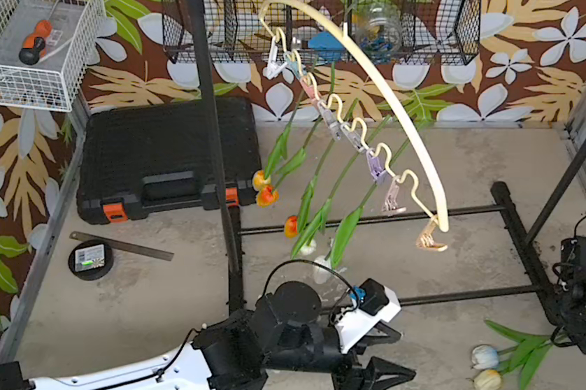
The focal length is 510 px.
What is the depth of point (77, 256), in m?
0.983
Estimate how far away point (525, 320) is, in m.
0.930
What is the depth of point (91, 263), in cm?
97.5
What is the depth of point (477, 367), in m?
0.861
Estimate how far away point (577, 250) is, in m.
0.771
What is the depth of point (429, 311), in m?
0.941
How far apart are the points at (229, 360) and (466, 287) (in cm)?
55.0
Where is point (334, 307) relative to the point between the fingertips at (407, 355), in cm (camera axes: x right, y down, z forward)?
-10.1, -8.2, -6.7
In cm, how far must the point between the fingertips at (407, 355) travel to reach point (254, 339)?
22.2
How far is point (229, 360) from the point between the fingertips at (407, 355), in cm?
24.6
